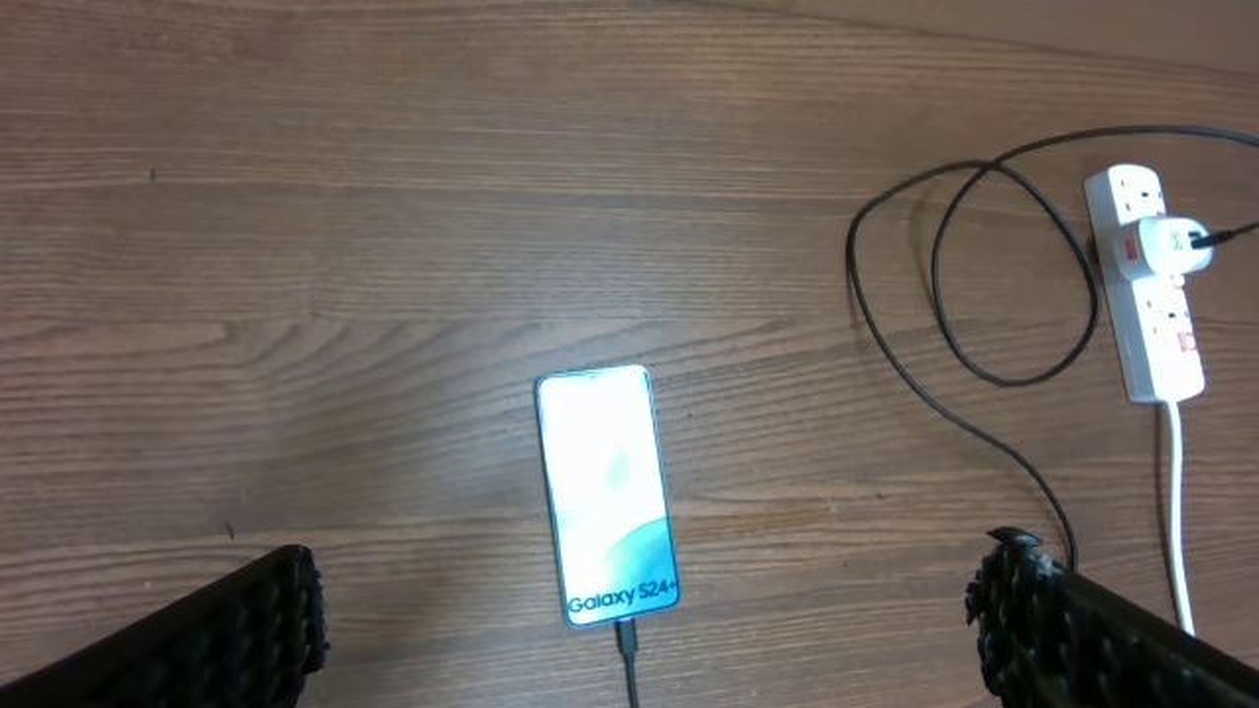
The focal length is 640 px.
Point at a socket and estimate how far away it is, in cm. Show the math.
Pixel: (1147, 254)
Endpoints: (1137, 165), (1183, 398)
Apparent size = sqrt((1183 - 1137)^2 + (398 - 165)^2) = 237 px
Physical size ≈ 20.5 cm
Depth = focal length * physical size / apparent size = 640 * 20.5 / 237 = 55.4 cm
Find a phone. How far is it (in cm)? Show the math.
Pixel: (597, 412)
Endpoints: (588, 369), (624, 617)
Apparent size = sqrt((624 - 588)^2 + (617 - 369)^2) = 251 px
Physical size ≈ 15.8 cm
Depth = focal length * physical size / apparent size = 640 * 15.8 / 251 = 40.3 cm
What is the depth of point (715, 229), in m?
0.47
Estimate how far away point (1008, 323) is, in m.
0.53
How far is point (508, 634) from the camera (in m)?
0.39
